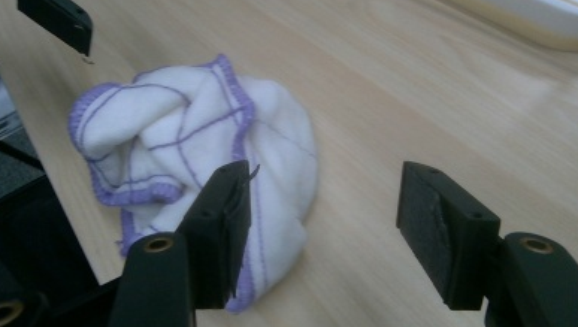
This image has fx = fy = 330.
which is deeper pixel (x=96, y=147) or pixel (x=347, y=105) Pixel (x=347, y=105).
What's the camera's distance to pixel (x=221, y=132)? Its depth is about 14.4 cm.
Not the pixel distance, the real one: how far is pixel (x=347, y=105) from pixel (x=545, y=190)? roughly 11.3 cm
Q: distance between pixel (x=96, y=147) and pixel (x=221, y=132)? Close to 5.5 cm.
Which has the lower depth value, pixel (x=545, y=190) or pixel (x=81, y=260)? That's pixel (x=545, y=190).
